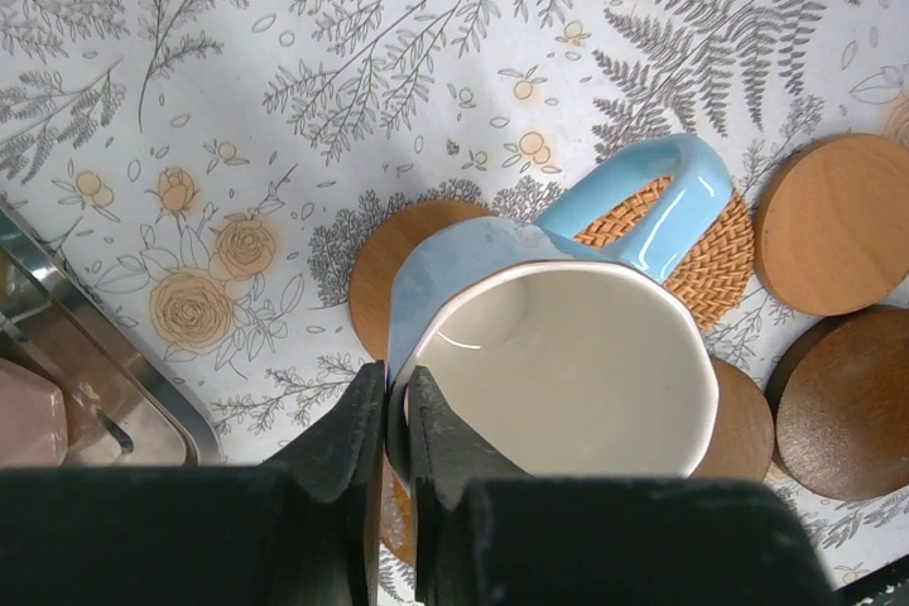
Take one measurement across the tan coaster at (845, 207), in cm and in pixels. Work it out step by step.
True size ≈ 8.8 cm
Edge pixels: (844, 136), (844, 313)
Size in pixels = 313 - 136 = 177 px
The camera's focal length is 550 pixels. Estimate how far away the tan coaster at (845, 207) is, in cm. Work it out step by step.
Depth = focal length * true size / size in pixels = 550 * 8.8 / 177 = 27.3 cm
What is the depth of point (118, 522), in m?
0.03
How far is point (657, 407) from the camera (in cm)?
14.6
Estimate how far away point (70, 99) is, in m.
0.23
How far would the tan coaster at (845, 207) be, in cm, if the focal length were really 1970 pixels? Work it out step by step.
Depth = focal length * true size / size in pixels = 1970 * 8.8 / 177 = 97.9 cm
